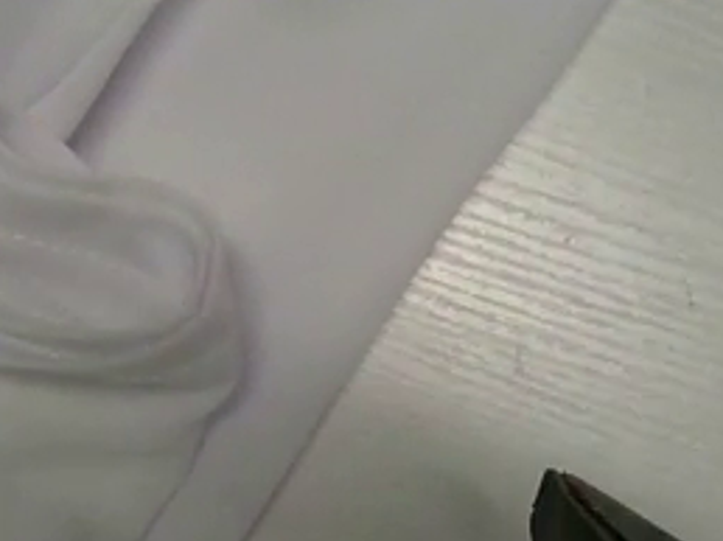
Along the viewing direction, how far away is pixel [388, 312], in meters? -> 0.207
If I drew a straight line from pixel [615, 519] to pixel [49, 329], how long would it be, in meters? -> 0.122
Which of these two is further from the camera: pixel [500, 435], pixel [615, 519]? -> pixel [500, 435]
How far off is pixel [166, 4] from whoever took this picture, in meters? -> 0.212
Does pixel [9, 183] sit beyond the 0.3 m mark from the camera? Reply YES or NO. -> NO
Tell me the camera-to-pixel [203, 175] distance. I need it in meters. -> 0.209
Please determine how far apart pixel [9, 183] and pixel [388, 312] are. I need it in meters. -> 0.077
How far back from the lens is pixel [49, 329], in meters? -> 0.207
